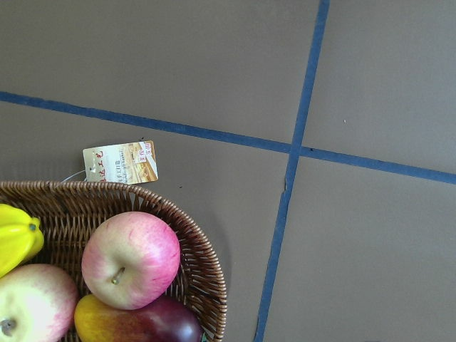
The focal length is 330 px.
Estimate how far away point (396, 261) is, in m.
0.34
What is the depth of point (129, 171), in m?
0.34
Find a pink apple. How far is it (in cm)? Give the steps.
Pixel: (132, 252)
Endpoints: (94, 232), (166, 286)
Span in pixels = √((166 - 94)² + (286 - 232)²) = 90 px
Real span ≈ 7.5 cm
Distance from the camera = focal length · real span / span in pixels = 330 · 7.5 / 90 = 27.5 cm
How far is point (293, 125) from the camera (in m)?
0.34
